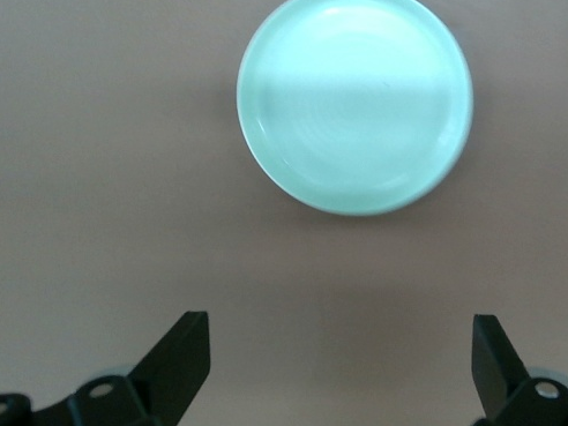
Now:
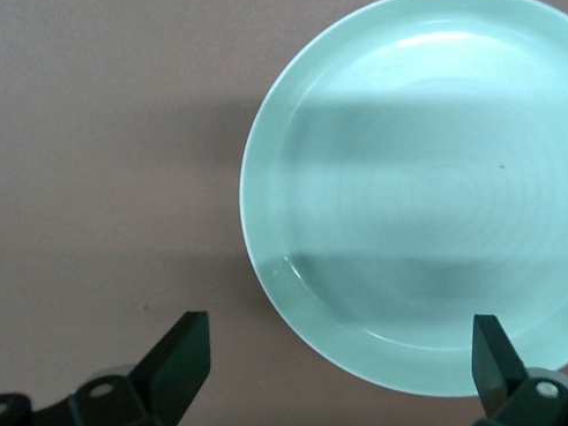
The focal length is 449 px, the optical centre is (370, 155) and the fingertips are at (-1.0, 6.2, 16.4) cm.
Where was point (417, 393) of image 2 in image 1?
[357, 212]
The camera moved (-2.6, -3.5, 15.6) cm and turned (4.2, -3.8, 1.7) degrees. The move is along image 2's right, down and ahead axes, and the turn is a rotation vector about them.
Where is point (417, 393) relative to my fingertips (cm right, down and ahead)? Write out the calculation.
Same point in image 1: (357, 212)
Lens distortion: small
Without the rotation = (357, 212) rotated by (-4.2, 3.8, -1.7) degrees = (389, 246)
Shift in y = 246 - 393 = -147 px
Pixels from centre = 246 - 155 = 91 px
Depth = (focal length * move down - pixels from centre * move ahead) / shift = (449 * (-3.5) - 91 * 15.6) / (-147) = (-1571.5 - 1419.6) / (-147) = -2991.1 / (-147) = 20.3 cm
Right of the camera = (x - centre x) * depth / focal length = (417 - 370) * 20.3 / 449 = 2.1 cm
Down from the camera = (y - centre y) * depth / focal length = (393 - 155) * 20.3 / 449 = 10.8 cm
From the fingertips = (right, down, depth) - fingertips = (2.1, 10.8, 20.3) - (-1.0, 6.2, 16.4) = (3.1, 4.6, 3.9) cm
Is that point where the fingertips would close? no
